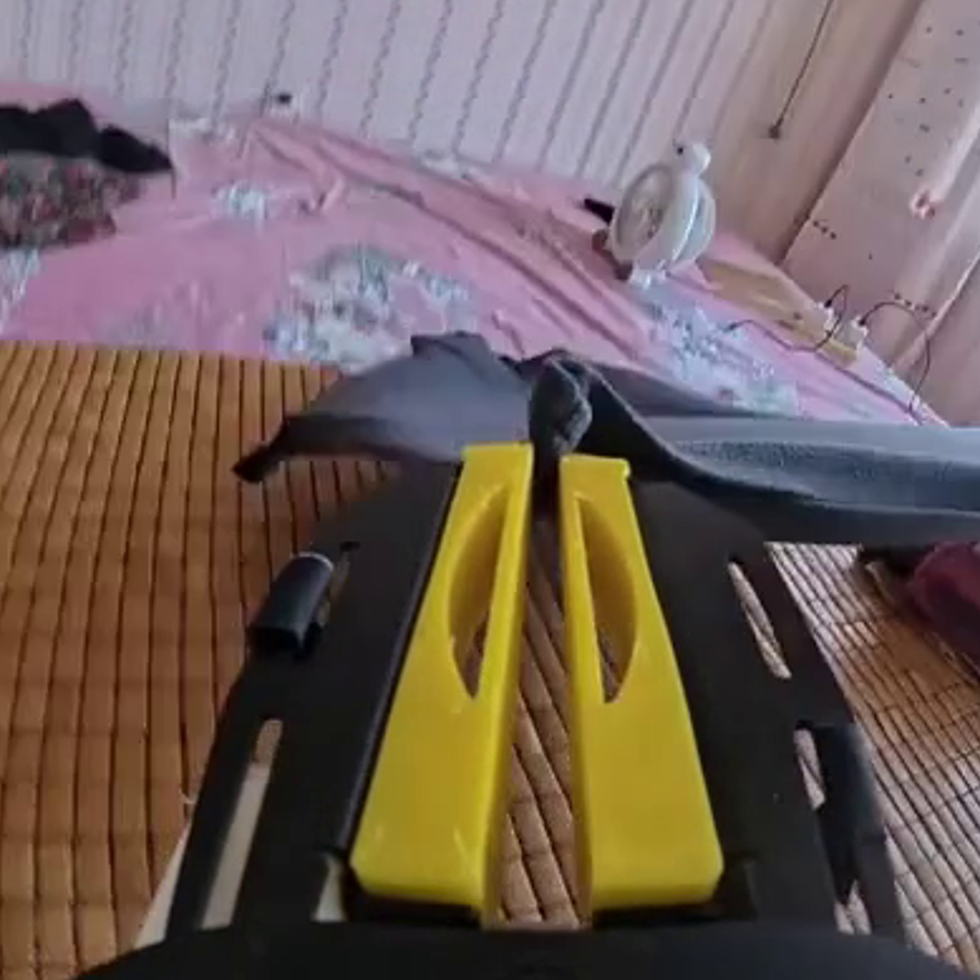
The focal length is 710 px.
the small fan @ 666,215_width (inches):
11.8
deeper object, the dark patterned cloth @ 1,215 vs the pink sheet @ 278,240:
pink sheet
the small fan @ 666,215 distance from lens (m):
1.642
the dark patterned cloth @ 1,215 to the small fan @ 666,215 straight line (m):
1.400
